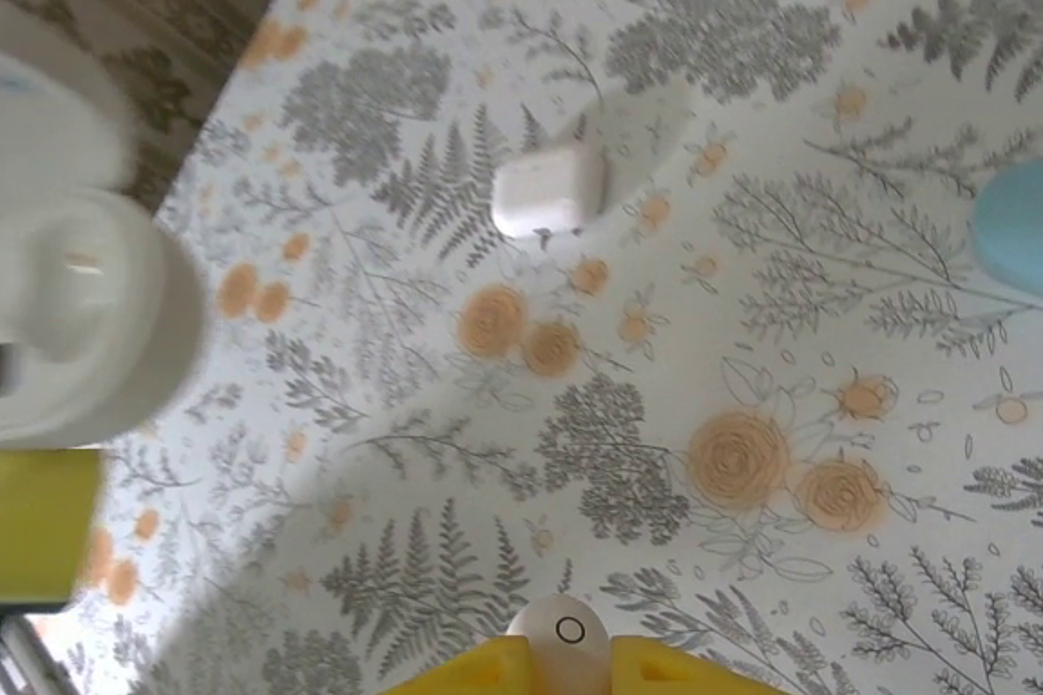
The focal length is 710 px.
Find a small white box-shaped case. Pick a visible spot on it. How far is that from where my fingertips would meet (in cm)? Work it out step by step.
Where the fingertips would meet: pixel (570, 674), depth ≈ 9.3 cm
Small white box-shaped case: pixel (549, 189), depth ≈ 34.3 cm
Ahead = object depth - fingertip depth = 34.3 - 9.3 = 25.0 cm
Right of the fingertips ≈ -0.7 cm
Down from the fingertips ≈ -14.0 cm
Total distance = √(ahead² + right² + down²) = √(25.0² + (-0.7)² + (-14.0)²) = 28.7 cm
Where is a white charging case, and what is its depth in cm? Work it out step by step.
Location: (87, 292)
Opposite edges: (90, 58), (90, 442)
Size in pixels = 442 - 58 = 384 px
True size ≈ 5.4 cm
Depth = focal length · true size / size in pixels = 710 · 5.4 / 384 = 10.0 cm
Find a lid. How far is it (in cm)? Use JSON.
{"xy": [55, 125], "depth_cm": 9.9}
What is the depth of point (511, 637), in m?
0.09
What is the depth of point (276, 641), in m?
0.38
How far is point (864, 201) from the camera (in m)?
0.29
